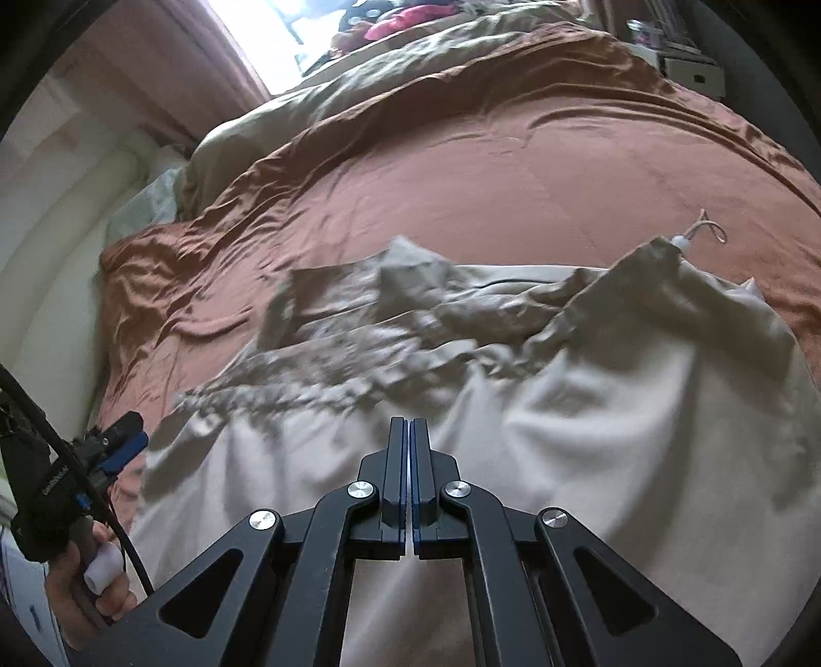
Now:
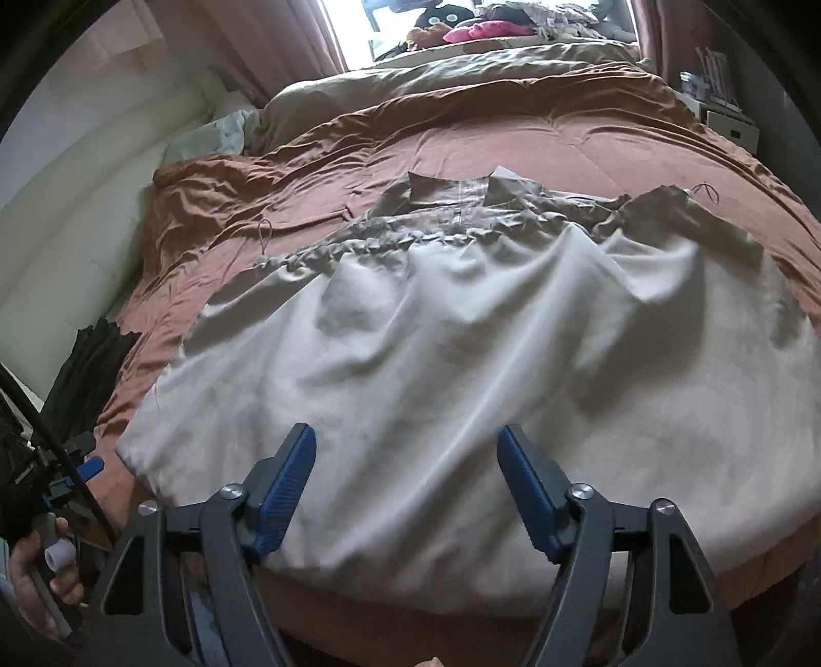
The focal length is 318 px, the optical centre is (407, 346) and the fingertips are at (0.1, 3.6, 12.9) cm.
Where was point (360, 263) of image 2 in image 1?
[250, 427]
